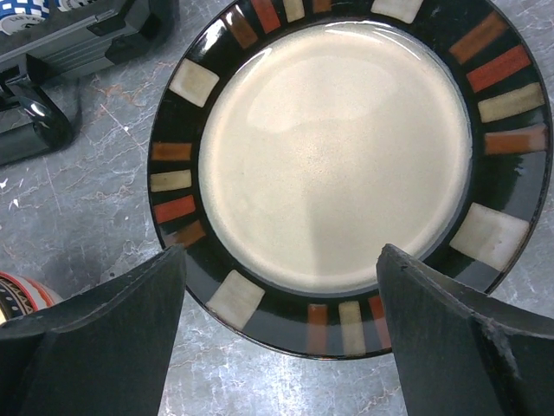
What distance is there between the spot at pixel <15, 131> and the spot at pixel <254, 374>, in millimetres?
Roughly 259 millimetres in a straight line.
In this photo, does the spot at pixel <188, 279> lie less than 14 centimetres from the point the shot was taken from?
nope
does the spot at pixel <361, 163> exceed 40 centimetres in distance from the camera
nope
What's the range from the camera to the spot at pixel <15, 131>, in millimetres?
296 millimetres from the camera.
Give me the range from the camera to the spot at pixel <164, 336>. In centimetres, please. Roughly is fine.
Approximately 12 centimetres.
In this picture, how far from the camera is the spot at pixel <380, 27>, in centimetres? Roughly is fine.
21 centimetres.
